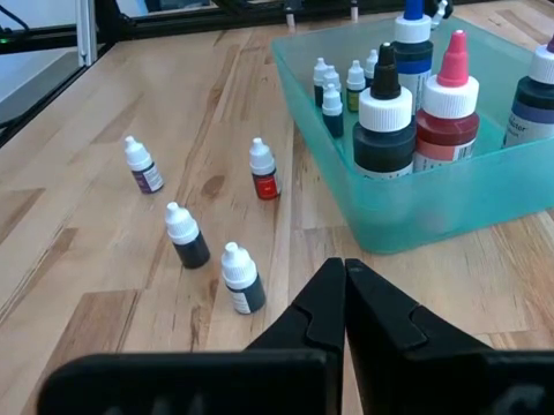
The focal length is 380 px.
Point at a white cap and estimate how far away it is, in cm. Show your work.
Location: (239, 265)
Edge pixels: (239, 247), (239, 288)
Size in pixels = 288 - 247 = 41 px
Real size ≈ 2.2 cm
Depth = focal length × real size / size in pixels = 380 × 2.2 / 41 = 20.4 cm
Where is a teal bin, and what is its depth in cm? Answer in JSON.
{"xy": [409, 211], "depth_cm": 20.8}
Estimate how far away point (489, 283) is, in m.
0.216
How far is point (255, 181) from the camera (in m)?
0.284
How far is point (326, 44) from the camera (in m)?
0.372
